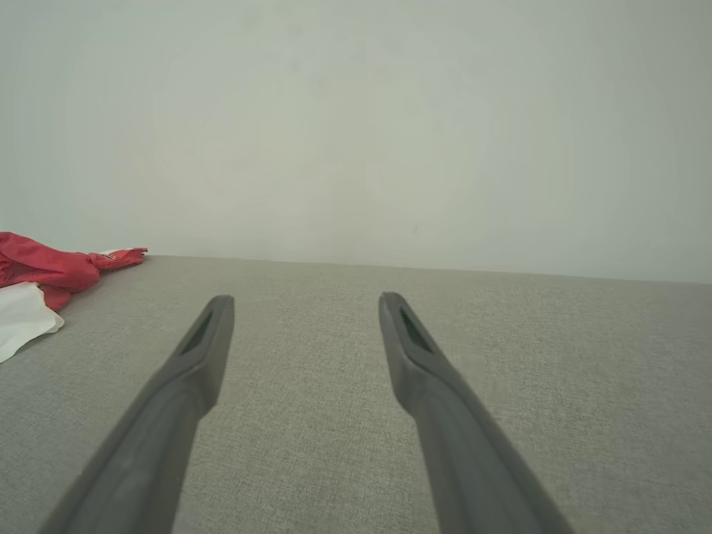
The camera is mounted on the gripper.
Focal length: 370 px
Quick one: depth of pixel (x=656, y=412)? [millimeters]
Around 224 millimeters

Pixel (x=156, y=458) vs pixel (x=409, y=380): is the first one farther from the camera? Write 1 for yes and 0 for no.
0

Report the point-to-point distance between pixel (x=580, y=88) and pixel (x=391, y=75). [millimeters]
Around 230 millimeters

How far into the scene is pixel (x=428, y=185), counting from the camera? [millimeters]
Around 557 millimeters

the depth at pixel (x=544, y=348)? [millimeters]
Around 282 millimeters

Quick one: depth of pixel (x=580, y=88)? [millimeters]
Around 469 millimeters

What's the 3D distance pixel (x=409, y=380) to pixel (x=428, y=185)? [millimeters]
Around 502 millimeters

